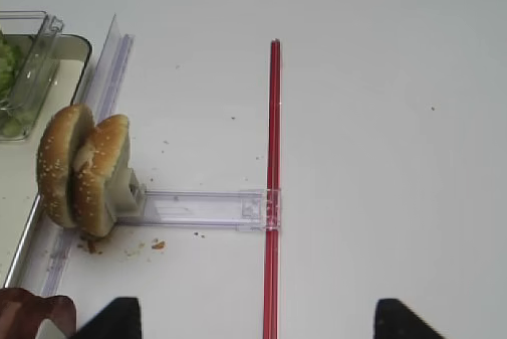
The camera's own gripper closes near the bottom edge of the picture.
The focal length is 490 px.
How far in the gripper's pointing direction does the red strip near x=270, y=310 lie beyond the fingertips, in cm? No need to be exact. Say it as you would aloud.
twenty centimetres

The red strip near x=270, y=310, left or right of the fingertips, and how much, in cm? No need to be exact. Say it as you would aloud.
one centimetre to the right

